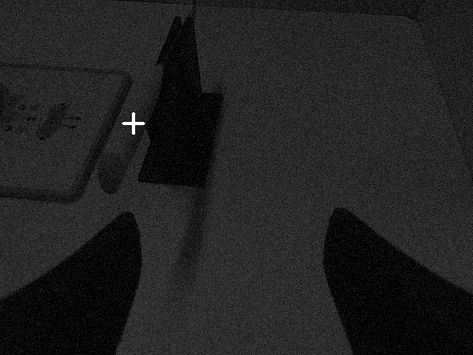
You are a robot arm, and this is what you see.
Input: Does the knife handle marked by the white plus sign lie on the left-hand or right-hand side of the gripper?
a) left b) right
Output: a
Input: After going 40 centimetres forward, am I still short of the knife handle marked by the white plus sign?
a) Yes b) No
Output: b
